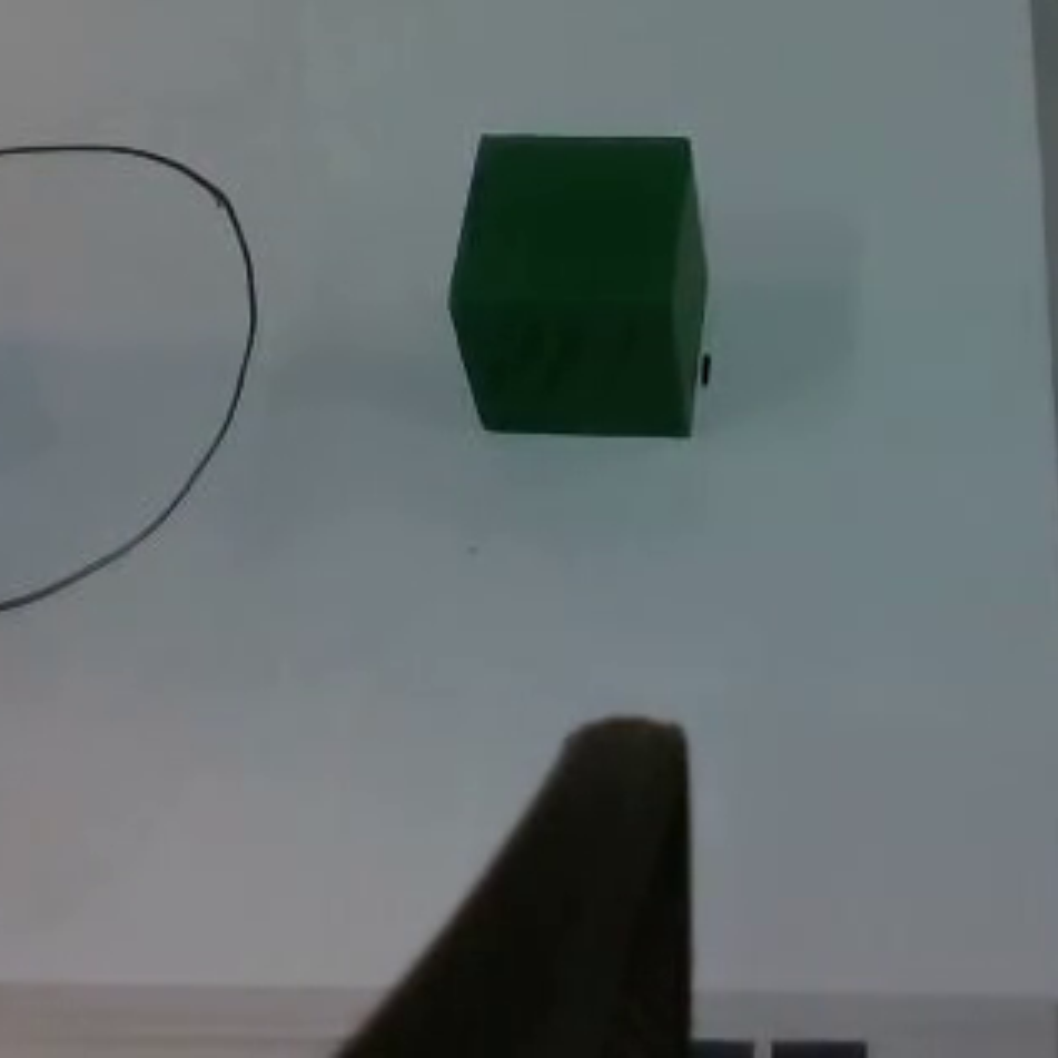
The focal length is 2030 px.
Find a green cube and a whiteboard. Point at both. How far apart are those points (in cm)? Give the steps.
Green cube: at (582, 241), depth: about 43.9 cm
Whiteboard: at (231, 765), depth: about 42.1 cm
Offset across the image: about 13.0 cm
Depth offset = 43.9 - 42.1 = 1.8 cm
Straight-line distance = sqrt(offset across the image^2 + depth offset^2) = sqrt(13.0^2 + 1.8^2) = 13.1 cm
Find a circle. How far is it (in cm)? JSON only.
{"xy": [25, 355], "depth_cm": 49.6}
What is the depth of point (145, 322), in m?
0.50
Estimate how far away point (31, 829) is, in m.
0.41
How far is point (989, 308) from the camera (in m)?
0.48
